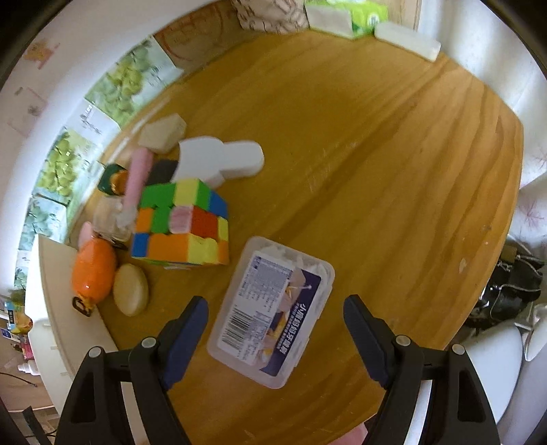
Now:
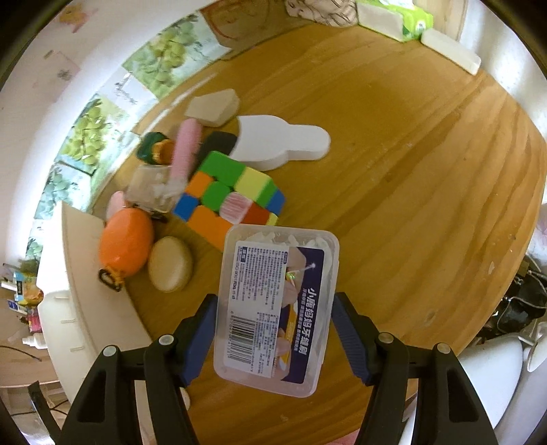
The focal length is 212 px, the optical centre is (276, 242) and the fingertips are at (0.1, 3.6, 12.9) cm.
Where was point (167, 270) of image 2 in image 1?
[128, 296]
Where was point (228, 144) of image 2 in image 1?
[170, 171]
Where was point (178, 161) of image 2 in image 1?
[131, 191]
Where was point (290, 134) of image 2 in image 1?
[224, 153]
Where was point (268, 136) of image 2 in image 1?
[204, 158]
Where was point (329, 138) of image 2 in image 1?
[262, 152]
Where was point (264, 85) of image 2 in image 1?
[209, 105]
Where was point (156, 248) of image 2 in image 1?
[118, 275]
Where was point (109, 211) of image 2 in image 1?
[80, 241]
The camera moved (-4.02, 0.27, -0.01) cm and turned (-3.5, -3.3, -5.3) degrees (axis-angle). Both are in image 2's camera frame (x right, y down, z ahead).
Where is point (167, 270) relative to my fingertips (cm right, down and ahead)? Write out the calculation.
Match in image 1: (128, 296)
Lens distortion: too large to triangulate
Depth by eye ≈ 18.3 cm
Right of the camera ≈ -10.5 cm
Down from the camera ≈ 2.7 cm
Offset = (right, down, depth) - fingertips = (-10.5, 2.7, 18.3) - (0.1, 3.6, 12.9) = (-10.6, -0.9, 5.4) cm
Between the fingers? no
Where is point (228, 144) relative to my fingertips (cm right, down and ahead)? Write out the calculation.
Match in image 1: (170, 171)
Lens distortion: too large to triangulate
Depth by eye ≈ 17.8 cm
Right of the camera ≈ -4.5 cm
Down from the camera ≈ -9.0 cm
Offset = (right, down, depth) - fingertips = (-4.5, -9.0, 17.8) - (0.1, 3.6, 12.9) = (-4.6, -12.6, 4.9) cm
Between the fingers? no
